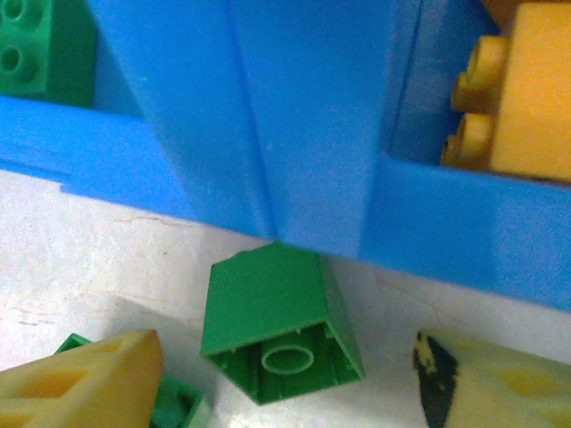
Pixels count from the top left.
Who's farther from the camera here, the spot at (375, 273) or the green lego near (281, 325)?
The spot at (375, 273) sits farther back.

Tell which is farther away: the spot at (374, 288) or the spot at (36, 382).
It's the spot at (374, 288).

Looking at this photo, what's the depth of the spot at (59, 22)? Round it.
Estimated at 11 cm.

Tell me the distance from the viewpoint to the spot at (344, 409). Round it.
Its depth is about 10 cm.

